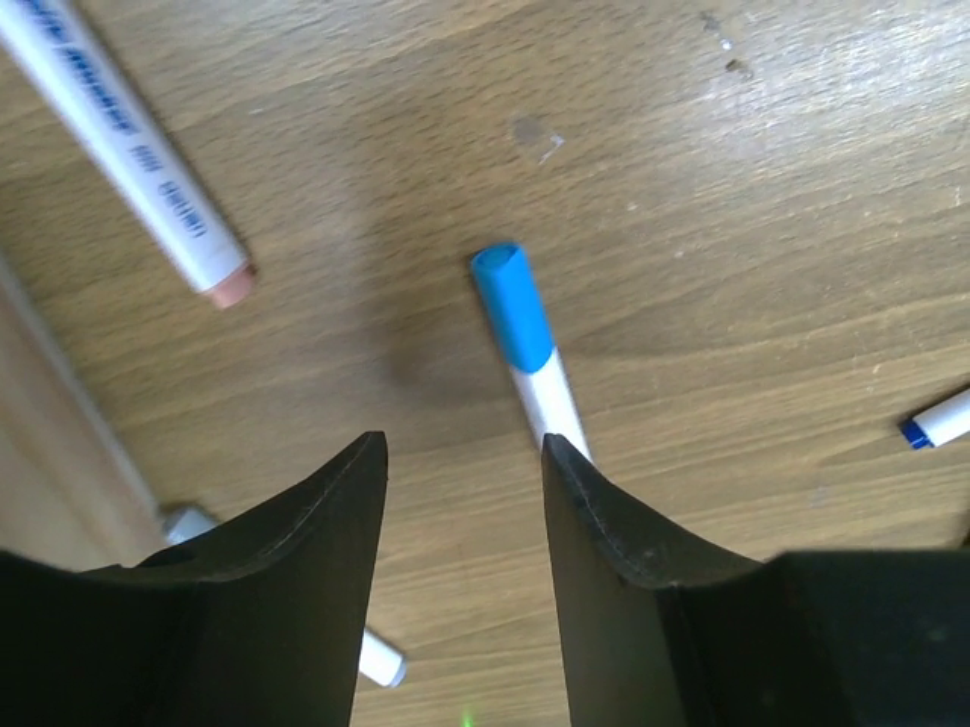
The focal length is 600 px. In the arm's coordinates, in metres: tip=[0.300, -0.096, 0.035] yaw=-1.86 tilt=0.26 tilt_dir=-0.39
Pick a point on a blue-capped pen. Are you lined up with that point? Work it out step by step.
Blue-capped pen: pixel (516, 311)
Spot straight below the gripper: (464, 393)
Error right in the picture ≈ 0.012 m
Error up in the picture ≈ 0.032 m
Picture right, in the arm's axes = (cos(yaw), sin(yaw)) = (cos(-1.86), sin(-1.86)) = (-0.285, -0.958)
Picture up, in the arm's axes = (-sin(yaw), cos(yaw)) = (0.958, -0.285)
Move = error right · picture right + error up · picture up = 0.012 · (-0.285, -0.958) + 0.032 · (0.958, -0.285) = (0.027, -0.021) m
Goal = tip + move = (0.300, -0.096) + (0.027, -0.021) = (0.327, -0.117) m
Distance to move = √(0.027² + (-0.021)²) = 0.034 m
Lined up (within 0.02 m)? 0.034 ≥ 0.02, so no
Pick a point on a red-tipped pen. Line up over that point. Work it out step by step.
Red-tipped pen: pixel (138, 152)
Spot straight below the gripper: (464, 393)
Error right in the picture ≈ -0.063 m
Error up in the picture ≈ 0.070 m
Picture right, in the arm's axes = (cos(yaw), sin(yaw)) = (cos(-1.86), sin(-1.86)) = (-0.285, -0.958)
Picture up, in the arm's axes = (-sin(yaw), cos(yaw)) = (0.958, -0.285)
Move = error right · picture right + error up · picture up = -0.063 · (-0.285, -0.958) + 0.070 · (0.958, -0.285) = (0.085, 0.040) m
Goal = tip + move = (0.300, -0.096) + (0.085, 0.040) = (0.385, -0.056) m
Distance to move = √(0.085² + 0.040²) = 0.094 m
Lined up before moving (within 0.02 m)? 0.094 ≥ 0.02, so no
